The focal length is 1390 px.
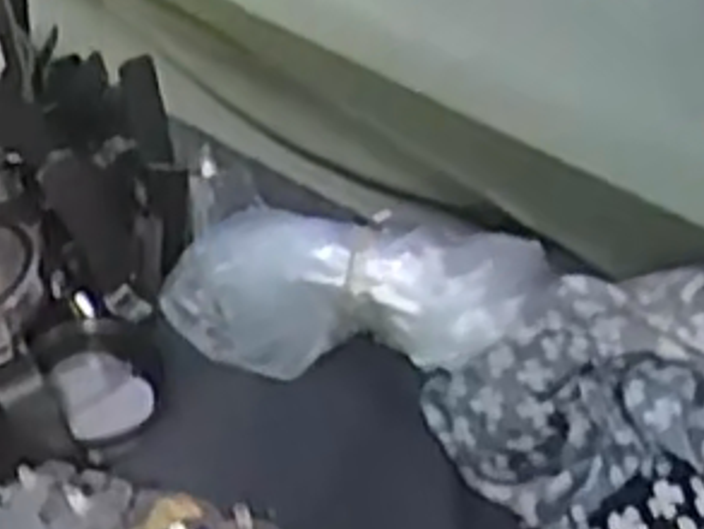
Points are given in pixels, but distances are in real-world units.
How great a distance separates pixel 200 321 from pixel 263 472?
3.74 inches

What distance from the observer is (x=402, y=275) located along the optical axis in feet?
2.282

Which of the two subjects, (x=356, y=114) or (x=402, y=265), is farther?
(x=356, y=114)

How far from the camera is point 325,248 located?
2.334ft

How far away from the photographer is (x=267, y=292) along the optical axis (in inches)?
27.96

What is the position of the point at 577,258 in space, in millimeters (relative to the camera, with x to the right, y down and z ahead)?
(124, -3, 769)

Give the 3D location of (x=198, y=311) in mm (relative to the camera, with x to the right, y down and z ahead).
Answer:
(-80, 24, 720)

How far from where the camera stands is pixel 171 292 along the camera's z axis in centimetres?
71.9

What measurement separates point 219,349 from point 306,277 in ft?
0.194

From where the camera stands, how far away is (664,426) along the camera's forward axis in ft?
1.877

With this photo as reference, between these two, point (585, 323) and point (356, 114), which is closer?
point (585, 323)

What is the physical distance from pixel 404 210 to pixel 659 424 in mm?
359

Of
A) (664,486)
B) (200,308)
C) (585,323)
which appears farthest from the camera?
(200,308)

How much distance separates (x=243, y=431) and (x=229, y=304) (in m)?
0.073

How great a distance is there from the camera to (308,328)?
69.6cm

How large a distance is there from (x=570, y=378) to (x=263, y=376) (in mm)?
156

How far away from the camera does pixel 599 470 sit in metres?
0.586

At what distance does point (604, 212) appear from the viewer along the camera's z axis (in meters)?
0.665

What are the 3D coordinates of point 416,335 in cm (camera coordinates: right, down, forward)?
(3.2, 3.5, 68.2)

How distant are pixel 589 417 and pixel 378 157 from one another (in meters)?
0.336

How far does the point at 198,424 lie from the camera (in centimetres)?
68.6

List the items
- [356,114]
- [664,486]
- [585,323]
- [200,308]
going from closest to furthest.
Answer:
[664,486]
[585,323]
[200,308]
[356,114]

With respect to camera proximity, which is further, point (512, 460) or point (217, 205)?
point (217, 205)
